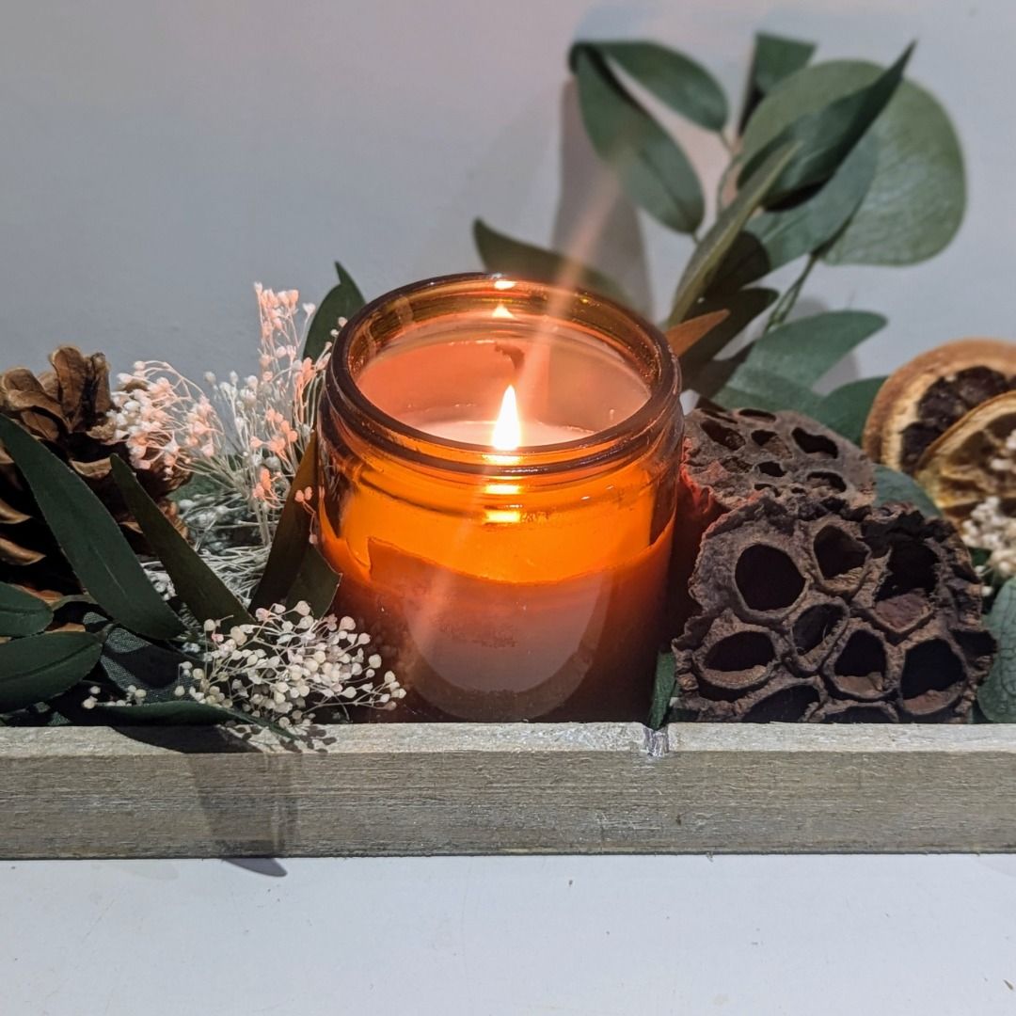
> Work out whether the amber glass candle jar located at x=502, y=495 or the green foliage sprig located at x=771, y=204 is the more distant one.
the green foliage sprig
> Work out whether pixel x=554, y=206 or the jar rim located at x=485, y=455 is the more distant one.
pixel x=554, y=206
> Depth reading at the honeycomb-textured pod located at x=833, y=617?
38.5 centimetres
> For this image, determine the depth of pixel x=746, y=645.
38.6 centimetres
